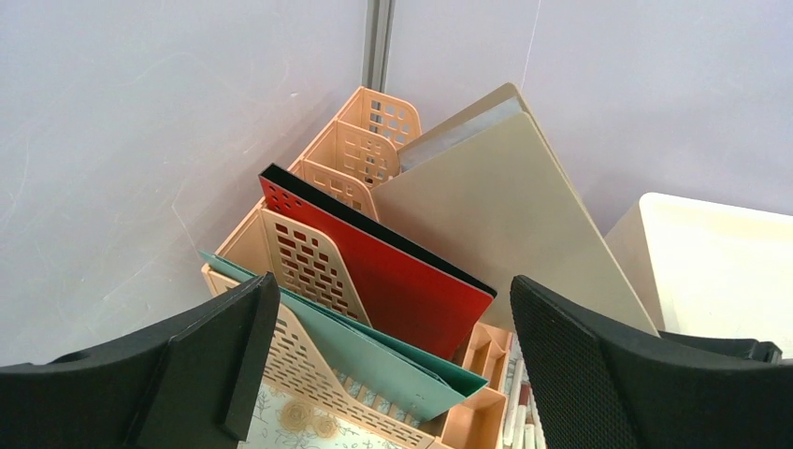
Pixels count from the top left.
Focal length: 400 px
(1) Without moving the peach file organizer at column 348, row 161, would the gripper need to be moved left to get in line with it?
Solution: Yep.
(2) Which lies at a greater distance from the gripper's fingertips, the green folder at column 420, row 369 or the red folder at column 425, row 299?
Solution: The red folder.
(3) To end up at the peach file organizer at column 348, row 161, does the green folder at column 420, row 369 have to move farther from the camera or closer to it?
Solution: Farther.
